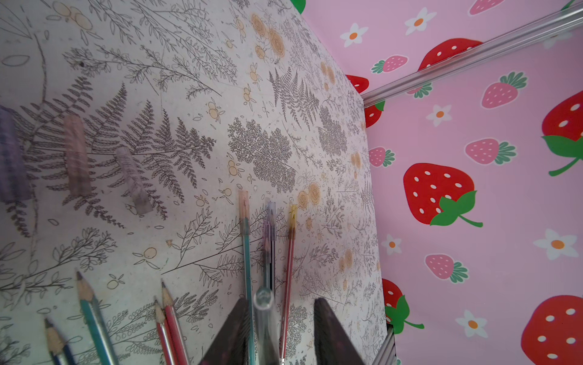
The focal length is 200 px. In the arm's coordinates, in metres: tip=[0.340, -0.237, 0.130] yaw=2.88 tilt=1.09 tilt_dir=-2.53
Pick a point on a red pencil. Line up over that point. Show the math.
Red pencil: pixel (167, 299)
Where the gripper would land: (175, 283)
Error right in the image ≈ -0.006 m
Error up in the image ≈ -0.010 m
Image right, in the arm's axes = (cos(yaw), sin(yaw)) = (cos(2.88), sin(2.88)) = (-0.966, 0.259)
Image up, in the arm's axes = (-sin(yaw), cos(yaw)) = (-0.259, -0.966)
Move = error right × image right + error up × image up = -0.006 × (-0.966, 0.259) + (-0.010) × (-0.259, -0.966) = (0.008, 0.008) m
New position = tip + move = (0.340, -0.237) + (0.008, 0.008) = (0.348, -0.229) m
Distance to move = √(0.008² + 0.008²) = 0.011 m
Lined up already (within 0.02 m)? 0.011 < 0.02, so yes
